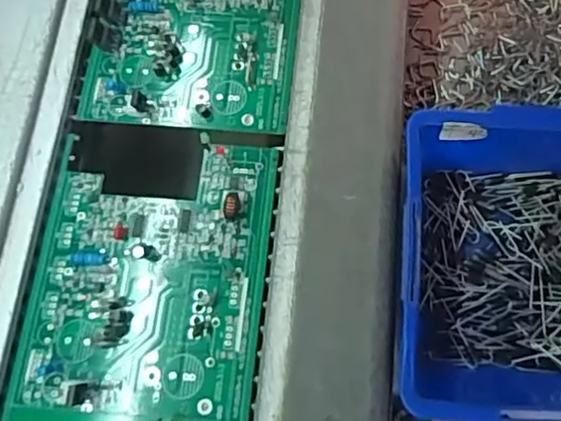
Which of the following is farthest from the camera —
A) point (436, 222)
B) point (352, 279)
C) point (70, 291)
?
point (436, 222)

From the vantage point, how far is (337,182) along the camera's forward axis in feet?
0.804

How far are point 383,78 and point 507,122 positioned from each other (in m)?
0.057

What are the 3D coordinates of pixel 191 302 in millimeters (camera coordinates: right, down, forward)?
(-35, 35, 260)

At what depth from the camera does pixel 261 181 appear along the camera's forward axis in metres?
0.265

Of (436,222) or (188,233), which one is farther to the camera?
(436,222)

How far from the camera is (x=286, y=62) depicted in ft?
0.897

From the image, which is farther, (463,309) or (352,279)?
(463,309)

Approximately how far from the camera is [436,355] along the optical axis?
0.957ft

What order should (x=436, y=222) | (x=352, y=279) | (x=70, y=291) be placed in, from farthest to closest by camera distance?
(x=436, y=222) → (x=70, y=291) → (x=352, y=279)

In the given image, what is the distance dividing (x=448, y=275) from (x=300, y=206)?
0.289 ft

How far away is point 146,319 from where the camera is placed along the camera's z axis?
25.9cm

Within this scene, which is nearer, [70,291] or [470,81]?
[70,291]

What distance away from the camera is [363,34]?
0.260 meters

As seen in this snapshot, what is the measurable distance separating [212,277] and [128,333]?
3.9 cm

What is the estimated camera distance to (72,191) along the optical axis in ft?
0.897

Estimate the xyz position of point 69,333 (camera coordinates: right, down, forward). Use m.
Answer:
(-0.083, 0.046, 0.263)

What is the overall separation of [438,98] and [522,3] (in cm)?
7.6

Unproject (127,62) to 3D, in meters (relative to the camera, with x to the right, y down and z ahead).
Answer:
(-0.071, -0.071, 0.281)

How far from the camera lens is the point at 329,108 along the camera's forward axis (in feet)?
0.825

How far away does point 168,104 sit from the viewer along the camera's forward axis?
27.5cm

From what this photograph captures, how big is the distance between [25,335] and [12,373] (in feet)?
0.047

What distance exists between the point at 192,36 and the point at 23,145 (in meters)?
0.087
